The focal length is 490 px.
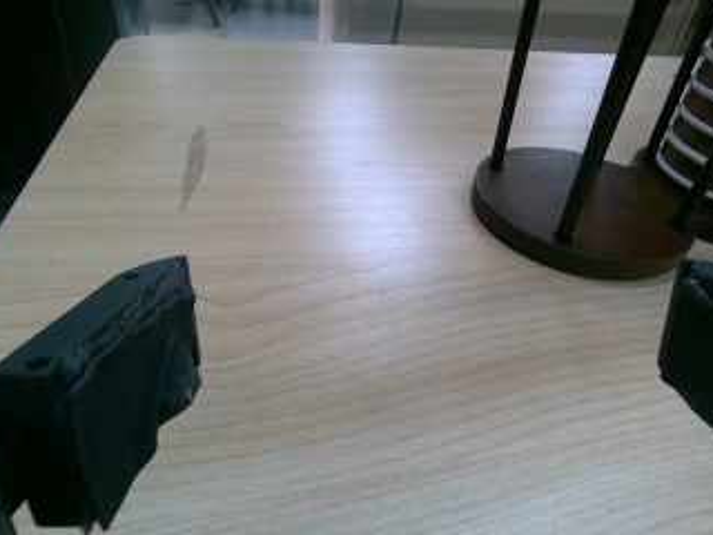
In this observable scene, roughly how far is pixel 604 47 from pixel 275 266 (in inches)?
74.39

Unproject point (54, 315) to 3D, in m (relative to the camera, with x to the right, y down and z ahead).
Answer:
(-0.103, 0.016, 0.169)

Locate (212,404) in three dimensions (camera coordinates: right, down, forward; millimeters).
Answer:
(-43, 41, 145)

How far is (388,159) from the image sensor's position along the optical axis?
0.28 metres

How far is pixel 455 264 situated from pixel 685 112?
154mm

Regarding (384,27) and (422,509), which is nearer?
(422,509)

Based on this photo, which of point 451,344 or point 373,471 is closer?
point 373,471

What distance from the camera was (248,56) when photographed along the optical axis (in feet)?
1.36

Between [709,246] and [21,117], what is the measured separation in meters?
1.43

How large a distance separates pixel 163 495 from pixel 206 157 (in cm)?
18.8

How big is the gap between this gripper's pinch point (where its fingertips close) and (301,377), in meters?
0.06

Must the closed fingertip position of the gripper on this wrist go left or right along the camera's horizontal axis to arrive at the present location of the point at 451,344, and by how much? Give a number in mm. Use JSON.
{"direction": "right", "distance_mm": 19}

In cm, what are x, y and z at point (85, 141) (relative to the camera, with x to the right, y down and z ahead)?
(-14.9, -6.9, 27.2)

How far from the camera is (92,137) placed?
275 millimetres

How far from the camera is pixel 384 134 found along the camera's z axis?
12.13 inches

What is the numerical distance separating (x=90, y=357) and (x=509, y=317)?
0.496 feet

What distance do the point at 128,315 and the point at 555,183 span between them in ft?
0.74

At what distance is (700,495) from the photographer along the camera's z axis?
131 millimetres

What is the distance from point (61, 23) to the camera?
1.11 metres

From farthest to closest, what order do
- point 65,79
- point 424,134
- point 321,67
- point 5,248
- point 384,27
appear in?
point 384,27 > point 65,79 > point 321,67 > point 424,134 > point 5,248

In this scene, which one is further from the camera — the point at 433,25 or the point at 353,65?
the point at 433,25

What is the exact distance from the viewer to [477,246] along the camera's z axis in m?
0.22

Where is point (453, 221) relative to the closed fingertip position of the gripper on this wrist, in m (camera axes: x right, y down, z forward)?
(0.032, -0.024, 0.123)

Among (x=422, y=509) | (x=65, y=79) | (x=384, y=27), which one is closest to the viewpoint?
(x=422, y=509)

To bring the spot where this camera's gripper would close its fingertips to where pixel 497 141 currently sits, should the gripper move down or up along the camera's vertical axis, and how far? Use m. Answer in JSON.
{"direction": "up", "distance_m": 0.067}

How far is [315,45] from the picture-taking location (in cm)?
45.5

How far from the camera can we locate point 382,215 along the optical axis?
0.768 ft
